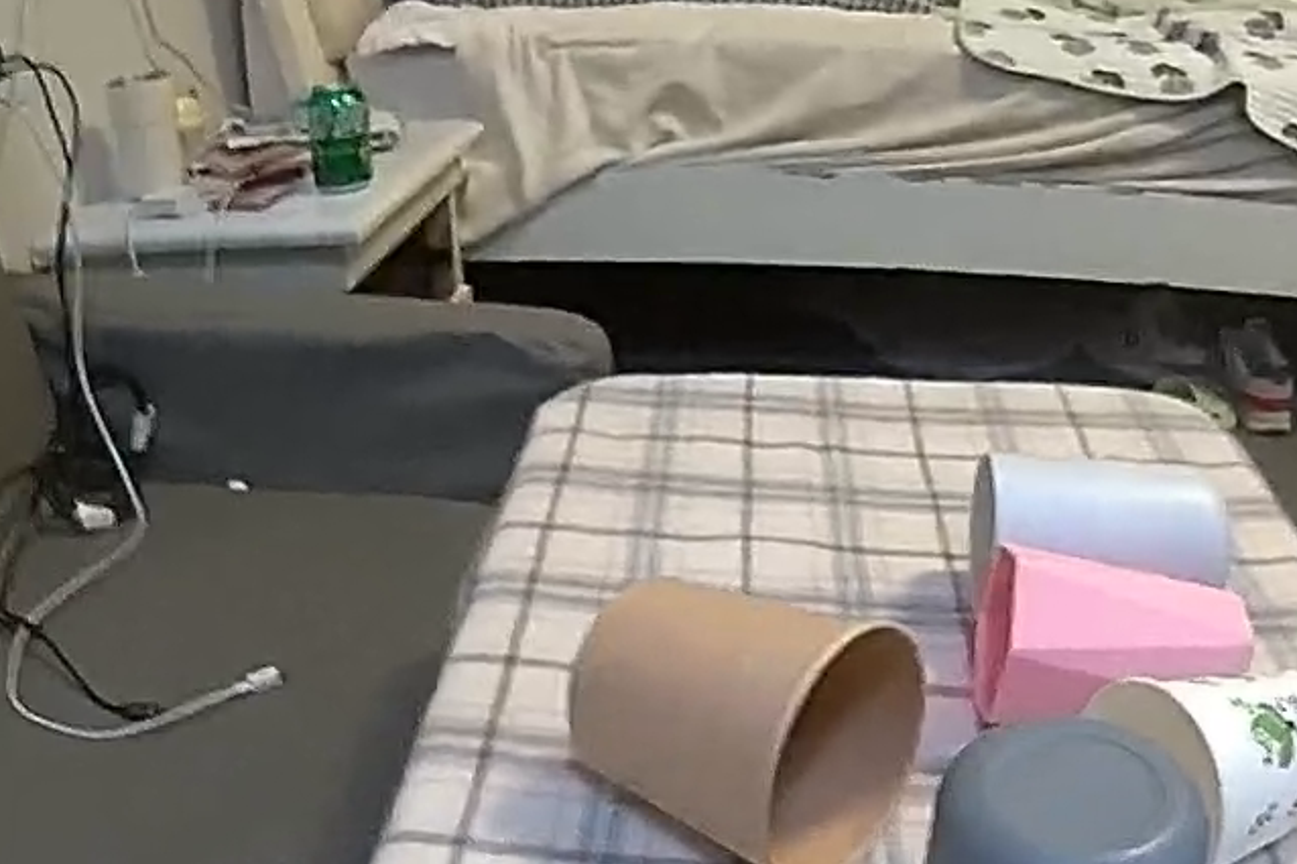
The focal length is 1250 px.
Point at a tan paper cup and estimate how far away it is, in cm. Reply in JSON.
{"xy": [763, 724], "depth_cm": 35.3}
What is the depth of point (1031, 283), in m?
2.04
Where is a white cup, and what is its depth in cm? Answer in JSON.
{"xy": [1259, 743], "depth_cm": 35.9}
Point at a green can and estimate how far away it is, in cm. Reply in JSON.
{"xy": [334, 110], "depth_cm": 122.9}
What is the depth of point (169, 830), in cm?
69.2
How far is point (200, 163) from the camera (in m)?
1.36
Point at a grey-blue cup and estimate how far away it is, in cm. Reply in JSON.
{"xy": [1068, 844], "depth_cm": 26.8}
